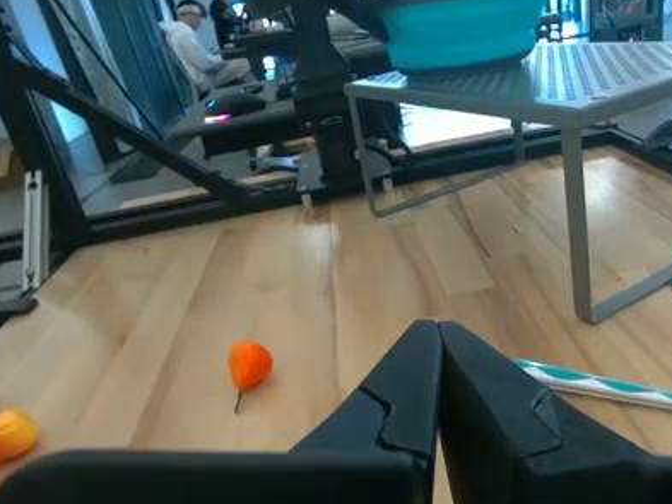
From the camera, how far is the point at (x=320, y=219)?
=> 679 millimetres
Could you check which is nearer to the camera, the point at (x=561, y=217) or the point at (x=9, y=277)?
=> the point at (x=561, y=217)
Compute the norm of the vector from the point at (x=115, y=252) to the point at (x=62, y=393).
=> 298 millimetres
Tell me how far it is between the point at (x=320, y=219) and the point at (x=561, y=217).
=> 281 millimetres
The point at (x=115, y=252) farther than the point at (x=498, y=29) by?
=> 254 millimetres
